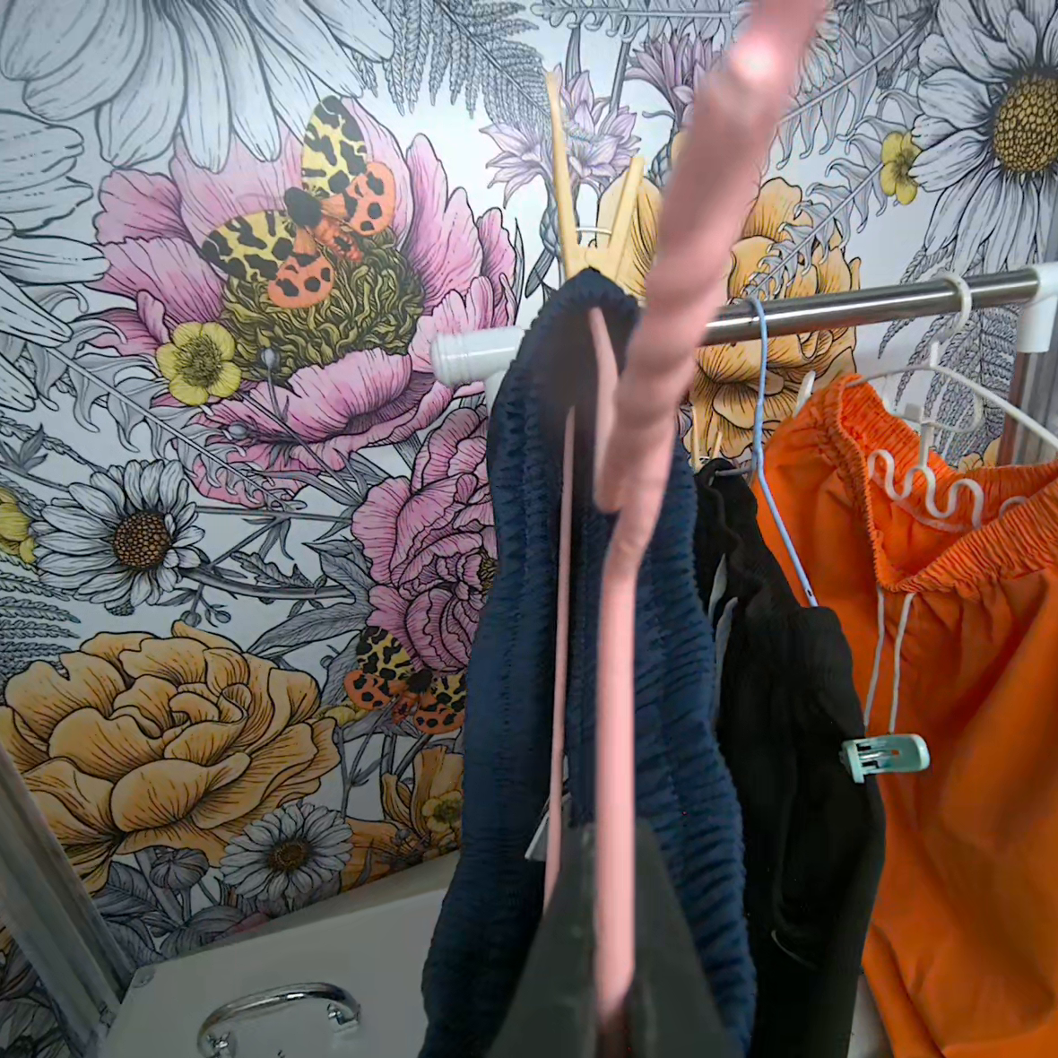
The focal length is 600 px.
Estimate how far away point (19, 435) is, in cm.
45.4
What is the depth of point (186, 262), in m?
0.46
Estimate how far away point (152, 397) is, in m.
0.48
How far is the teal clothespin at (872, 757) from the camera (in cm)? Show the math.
True size ~ 3.9 cm
Opposite edges: (843, 763), (926, 747)
Apparent size = sqrt((926 - 843)**2 + (763 - 747)**2) = 85 px
Distance from the camera = focal length * true size / apparent size = 600 * 3.9 / 85 = 27.5 cm
